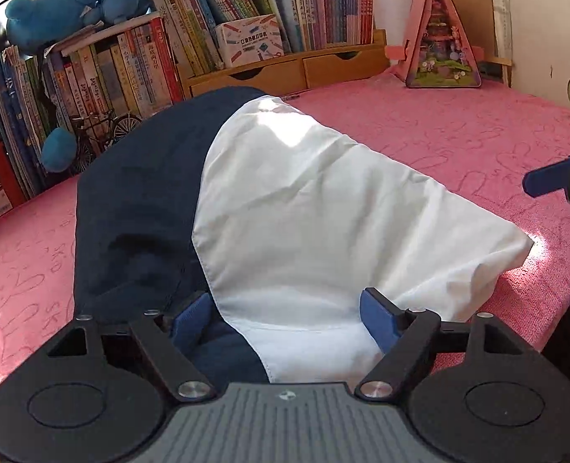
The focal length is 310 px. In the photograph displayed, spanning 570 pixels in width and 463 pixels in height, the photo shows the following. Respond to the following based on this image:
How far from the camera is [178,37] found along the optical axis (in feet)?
1.673

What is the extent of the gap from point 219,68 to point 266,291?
1.820ft

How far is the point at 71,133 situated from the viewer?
1.433 feet

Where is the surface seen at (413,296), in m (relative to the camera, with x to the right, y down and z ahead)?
(0.061, 0.031, 0.138)

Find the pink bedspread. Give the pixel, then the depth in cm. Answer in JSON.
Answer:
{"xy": [476, 141], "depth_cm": 31.0}

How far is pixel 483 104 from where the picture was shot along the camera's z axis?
43.0cm

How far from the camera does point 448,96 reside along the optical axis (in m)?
0.477

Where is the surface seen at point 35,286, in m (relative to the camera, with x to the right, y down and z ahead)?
(-0.235, 0.053, 0.221)

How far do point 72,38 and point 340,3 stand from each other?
1.919 feet

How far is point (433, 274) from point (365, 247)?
0.043 meters

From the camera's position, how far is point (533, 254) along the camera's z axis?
0.532 feet

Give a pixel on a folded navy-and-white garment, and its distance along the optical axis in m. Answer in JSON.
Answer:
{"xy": [309, 212], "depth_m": 0.183}

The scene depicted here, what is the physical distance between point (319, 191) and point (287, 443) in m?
0.159

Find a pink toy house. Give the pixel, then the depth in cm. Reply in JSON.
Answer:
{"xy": [442, 45], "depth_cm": 49.6}

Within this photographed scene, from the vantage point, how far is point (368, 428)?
1.84 inches

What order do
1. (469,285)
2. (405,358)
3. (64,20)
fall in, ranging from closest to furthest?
(405,358) < (469,285) < (64,20)

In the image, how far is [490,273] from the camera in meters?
0.127

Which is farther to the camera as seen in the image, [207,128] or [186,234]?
[207,128]

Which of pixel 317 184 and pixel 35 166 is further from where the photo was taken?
pixel 35 166

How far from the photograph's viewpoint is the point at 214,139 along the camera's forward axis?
8.60 inches
